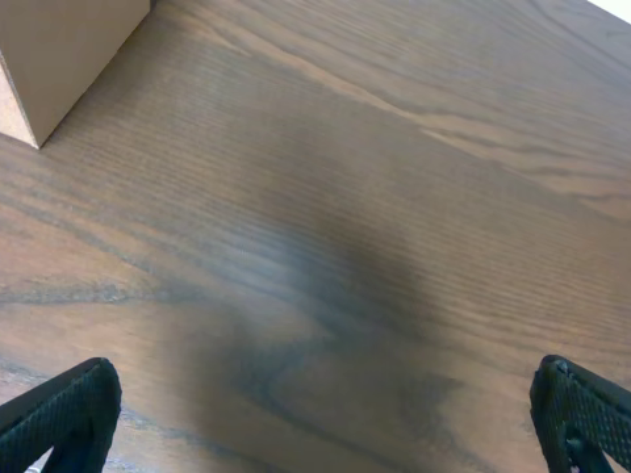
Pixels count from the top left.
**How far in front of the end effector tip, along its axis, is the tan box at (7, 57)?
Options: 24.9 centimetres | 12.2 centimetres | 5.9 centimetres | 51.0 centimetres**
12.2 centimetres

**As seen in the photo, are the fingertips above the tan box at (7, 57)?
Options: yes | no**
no

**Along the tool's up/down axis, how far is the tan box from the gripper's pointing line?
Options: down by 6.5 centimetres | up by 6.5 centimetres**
up by 6.5 centimetres

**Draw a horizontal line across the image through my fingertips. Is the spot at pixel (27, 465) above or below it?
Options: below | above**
below

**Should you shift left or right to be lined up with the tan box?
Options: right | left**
left

